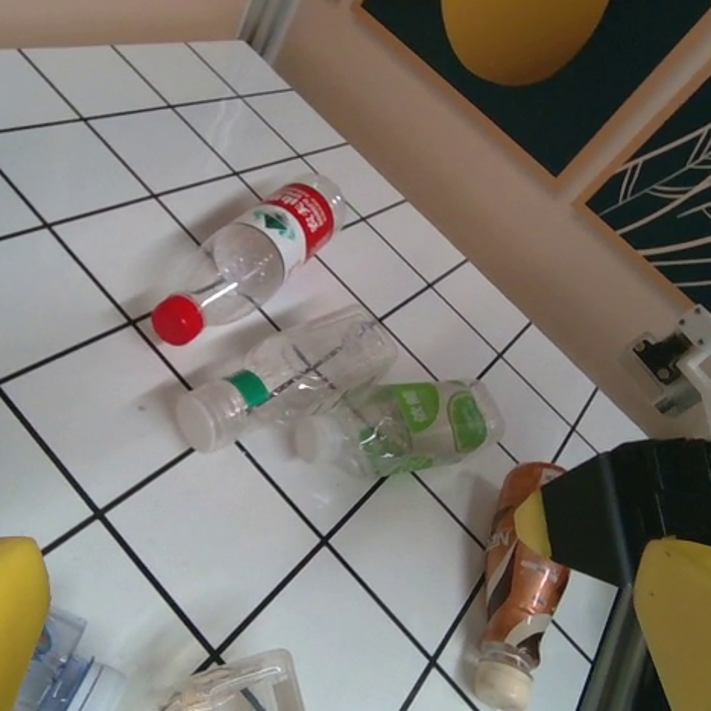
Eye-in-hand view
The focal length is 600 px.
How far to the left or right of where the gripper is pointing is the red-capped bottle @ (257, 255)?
left: 59 millimeters
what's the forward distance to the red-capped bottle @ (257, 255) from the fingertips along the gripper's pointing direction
362 millimeters
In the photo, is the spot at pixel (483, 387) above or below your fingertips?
above
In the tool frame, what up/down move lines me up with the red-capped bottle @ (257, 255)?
down: 64 millimeters
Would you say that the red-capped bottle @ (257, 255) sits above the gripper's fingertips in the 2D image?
yes
